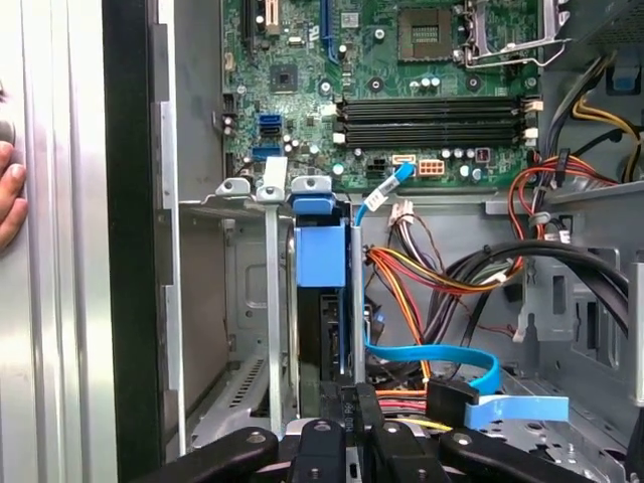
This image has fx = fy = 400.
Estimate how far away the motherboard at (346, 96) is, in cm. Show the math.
True size ≈ 23.7 cm
Opposite edges: (224, 96), (536, 96)
Size in the image = 536 - 224 = 312 px
Distance = focal length * true size / size in the image = 400 * 23.7 / 312 = 30.4 cm
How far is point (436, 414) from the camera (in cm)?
13.1
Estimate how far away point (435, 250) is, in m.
0.320
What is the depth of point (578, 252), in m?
0.226
